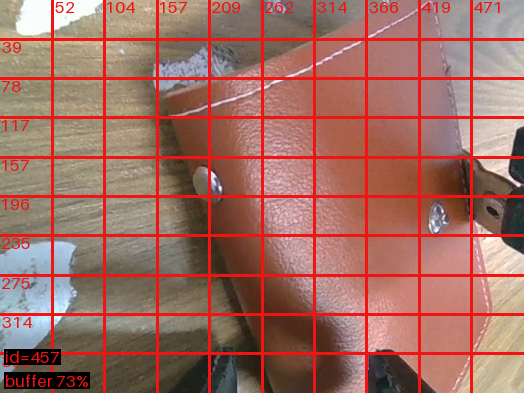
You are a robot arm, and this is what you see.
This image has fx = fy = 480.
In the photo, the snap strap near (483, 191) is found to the right of the gripper.
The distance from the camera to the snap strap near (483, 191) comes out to 12.5 centimetres.
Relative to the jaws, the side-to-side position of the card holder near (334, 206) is 0.7 centimetres to the right.
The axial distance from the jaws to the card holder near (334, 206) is 1.4 centimetres.
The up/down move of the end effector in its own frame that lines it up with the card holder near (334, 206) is 3.2 centimetres up.
